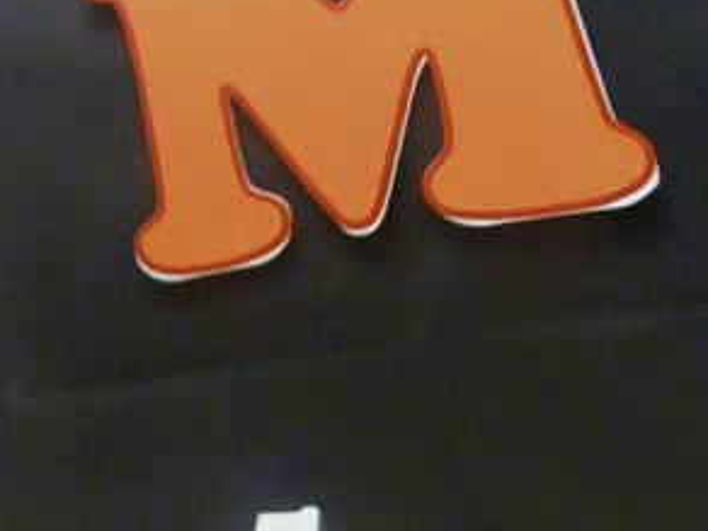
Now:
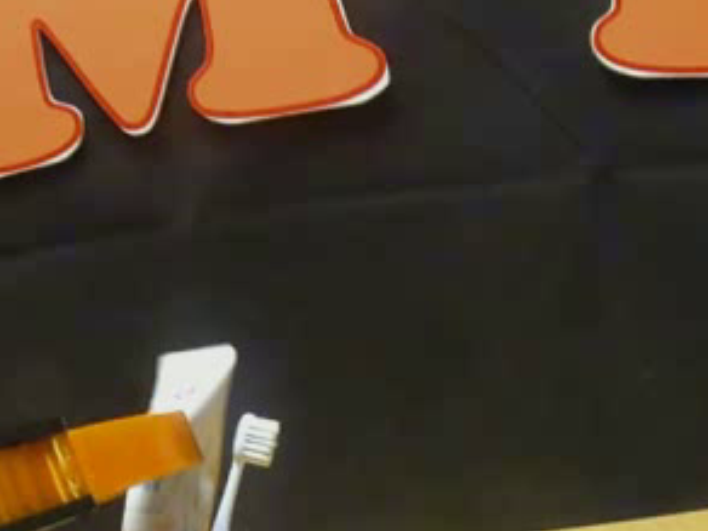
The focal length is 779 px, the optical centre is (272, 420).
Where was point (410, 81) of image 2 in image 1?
[673, 177]
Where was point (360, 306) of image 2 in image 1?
[616, 432]
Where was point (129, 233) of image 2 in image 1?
[347, 351]
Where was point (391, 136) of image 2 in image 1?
[648, 241]
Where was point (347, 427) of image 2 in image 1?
out of view
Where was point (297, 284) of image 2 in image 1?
[545, 410]
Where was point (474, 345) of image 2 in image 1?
out of view
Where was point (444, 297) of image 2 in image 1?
[706, 421]
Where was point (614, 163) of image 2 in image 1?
out of view
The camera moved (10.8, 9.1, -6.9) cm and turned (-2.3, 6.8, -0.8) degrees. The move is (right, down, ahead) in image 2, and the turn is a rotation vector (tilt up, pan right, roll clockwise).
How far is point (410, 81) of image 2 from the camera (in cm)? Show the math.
In image 1: (673, 177)
Lens distortion: too large to triangulate
Estimated depth ≈ 51.7 cm
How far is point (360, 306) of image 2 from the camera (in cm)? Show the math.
In image 1: (616, 432)
Lens distortion: too large to triangulate
Estimated depth ≈ 59.3 cm
